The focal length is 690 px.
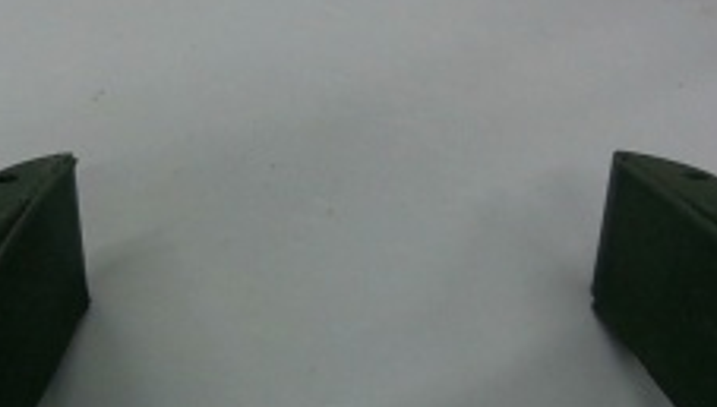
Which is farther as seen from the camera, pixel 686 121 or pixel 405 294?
pixel 686 121

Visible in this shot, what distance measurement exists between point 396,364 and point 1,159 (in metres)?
0.074

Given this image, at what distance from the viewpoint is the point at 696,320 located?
78 mm

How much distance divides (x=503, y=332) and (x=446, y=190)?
25 mm

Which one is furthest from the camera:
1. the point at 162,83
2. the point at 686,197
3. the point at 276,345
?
the point at 162,83

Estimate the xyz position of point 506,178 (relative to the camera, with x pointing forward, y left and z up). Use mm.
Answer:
(120, -25, 4)

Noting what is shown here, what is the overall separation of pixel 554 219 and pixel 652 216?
33 millimetres

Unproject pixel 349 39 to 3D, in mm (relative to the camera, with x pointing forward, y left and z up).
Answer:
(133, 2, 32)

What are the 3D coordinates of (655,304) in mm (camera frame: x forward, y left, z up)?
(84, -34, -11)

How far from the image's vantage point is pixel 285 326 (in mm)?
102

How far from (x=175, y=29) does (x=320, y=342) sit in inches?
2.70

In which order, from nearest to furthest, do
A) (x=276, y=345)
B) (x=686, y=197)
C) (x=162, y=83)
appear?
(x=686, y=197), (x=276, y=345), (x=162, y=83)

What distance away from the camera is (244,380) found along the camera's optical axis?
9.7cm

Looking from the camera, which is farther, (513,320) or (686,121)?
(686,121)

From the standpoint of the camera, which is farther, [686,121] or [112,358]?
[686,121]

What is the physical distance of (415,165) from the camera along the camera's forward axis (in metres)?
0.119

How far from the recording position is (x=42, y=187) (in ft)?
0.249

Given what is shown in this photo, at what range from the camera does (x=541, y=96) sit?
130 mm

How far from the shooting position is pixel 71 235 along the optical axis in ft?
0.271

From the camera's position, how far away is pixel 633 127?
128 millimetres

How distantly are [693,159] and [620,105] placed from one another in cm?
1.5

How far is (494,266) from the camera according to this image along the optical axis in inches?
4.35

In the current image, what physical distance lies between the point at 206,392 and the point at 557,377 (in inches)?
1.95
